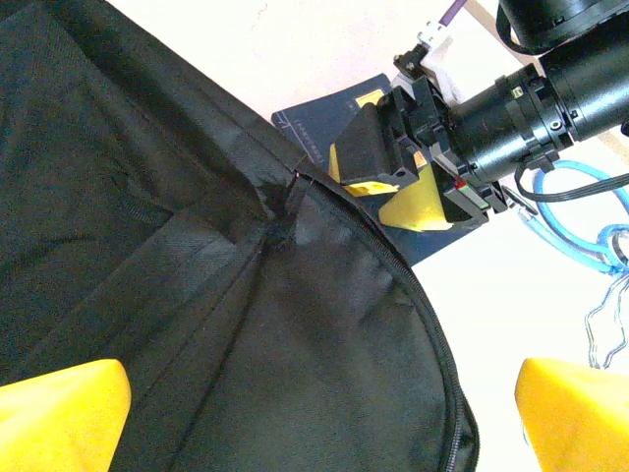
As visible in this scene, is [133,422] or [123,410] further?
[133,422]

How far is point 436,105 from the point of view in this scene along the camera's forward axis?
256 millimetres

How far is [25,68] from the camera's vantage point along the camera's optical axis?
220mm

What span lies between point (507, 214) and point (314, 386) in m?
0.29

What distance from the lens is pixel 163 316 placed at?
8.40 inches

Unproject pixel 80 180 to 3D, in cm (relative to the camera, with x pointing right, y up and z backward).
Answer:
(-13.5, 3.1, -22.0)

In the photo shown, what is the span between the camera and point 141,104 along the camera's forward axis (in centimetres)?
25.2

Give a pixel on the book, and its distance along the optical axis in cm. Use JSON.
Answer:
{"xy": [319, 126], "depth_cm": 37.1}

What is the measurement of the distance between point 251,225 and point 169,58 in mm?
120

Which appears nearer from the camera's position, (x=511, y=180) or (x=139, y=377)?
(x=139, y=377)

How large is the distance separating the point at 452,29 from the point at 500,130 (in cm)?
36.6

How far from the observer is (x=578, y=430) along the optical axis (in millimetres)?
73

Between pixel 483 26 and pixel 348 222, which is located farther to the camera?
pixel 483 26

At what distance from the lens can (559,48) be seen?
0.21 metres

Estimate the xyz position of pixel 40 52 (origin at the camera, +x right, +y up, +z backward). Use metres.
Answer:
(-0.162, 0.106, -0.225)

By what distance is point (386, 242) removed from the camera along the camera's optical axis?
25.9 centimetres

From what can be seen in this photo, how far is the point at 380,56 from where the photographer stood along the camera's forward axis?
1.473 ft

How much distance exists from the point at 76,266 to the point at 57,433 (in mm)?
163
